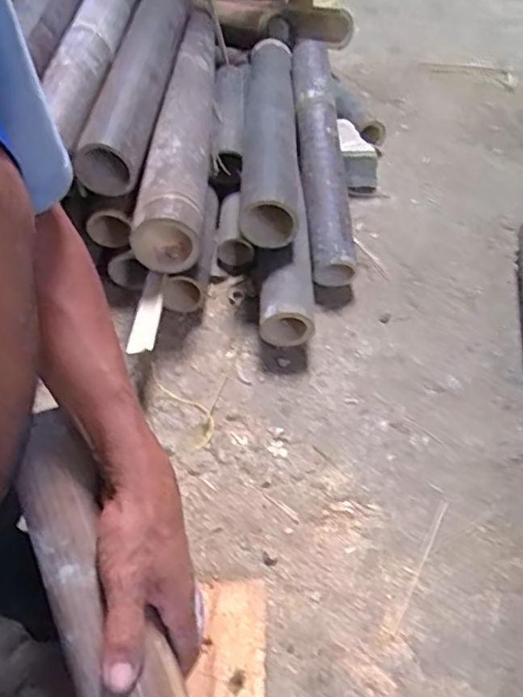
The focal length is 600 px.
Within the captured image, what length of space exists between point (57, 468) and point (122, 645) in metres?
0.128

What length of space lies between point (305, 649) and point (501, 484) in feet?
0.923

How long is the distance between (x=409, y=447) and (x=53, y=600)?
1.346 feet

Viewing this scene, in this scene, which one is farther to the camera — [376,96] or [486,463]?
[376,96]

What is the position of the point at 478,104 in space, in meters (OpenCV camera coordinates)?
(0.431, -0.484, 1.166)

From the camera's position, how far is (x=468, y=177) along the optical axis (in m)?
0.992

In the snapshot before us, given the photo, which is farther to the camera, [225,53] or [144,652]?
[225,53]

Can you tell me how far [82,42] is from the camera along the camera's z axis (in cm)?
73.7

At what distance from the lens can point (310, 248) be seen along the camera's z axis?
0.794 m

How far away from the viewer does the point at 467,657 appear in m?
0.538

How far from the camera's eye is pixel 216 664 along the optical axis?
0.493 metres

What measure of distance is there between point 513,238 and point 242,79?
0.503m

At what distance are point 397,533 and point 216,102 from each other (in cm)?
67.2

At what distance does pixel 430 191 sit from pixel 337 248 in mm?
278

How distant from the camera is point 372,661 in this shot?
536mm

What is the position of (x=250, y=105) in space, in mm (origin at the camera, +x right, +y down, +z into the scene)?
(-17, -365, 888)

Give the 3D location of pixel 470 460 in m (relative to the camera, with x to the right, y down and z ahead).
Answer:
(0.237, 0.127, 0.676)

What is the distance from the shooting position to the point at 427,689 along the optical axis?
1.713 ft

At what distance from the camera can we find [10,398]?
1.148 ft

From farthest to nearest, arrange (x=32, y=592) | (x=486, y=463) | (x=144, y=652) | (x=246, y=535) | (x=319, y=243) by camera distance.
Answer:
(x=319, y=243)
(x=486, y=463)
(x=246, y=535)
(x=32, y=592)
(x=144, y=652)

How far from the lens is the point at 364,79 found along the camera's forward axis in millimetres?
1217

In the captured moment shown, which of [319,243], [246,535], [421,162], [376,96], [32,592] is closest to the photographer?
[32,592]

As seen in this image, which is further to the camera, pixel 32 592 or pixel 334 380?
pixel 334 380
